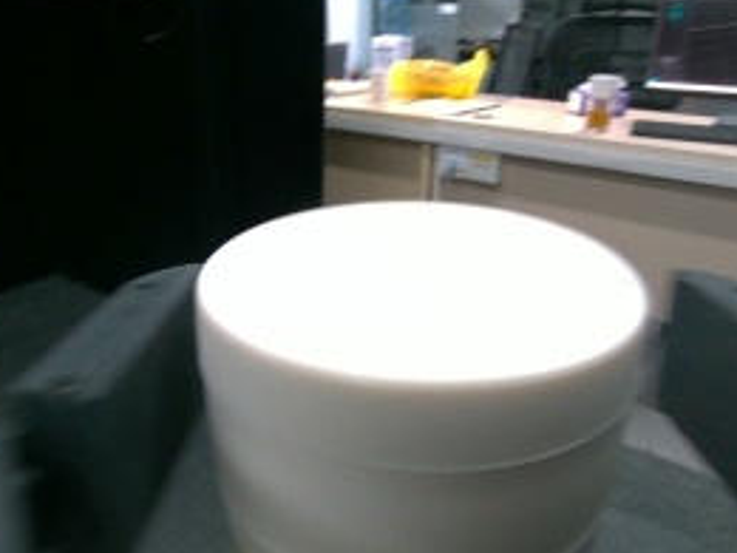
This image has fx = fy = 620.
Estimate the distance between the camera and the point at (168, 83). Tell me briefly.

1.3 m from the camera.

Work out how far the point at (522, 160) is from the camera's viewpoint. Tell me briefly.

1.3 m, roughly.

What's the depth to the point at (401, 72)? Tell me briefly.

Estimated at 1.7 m.

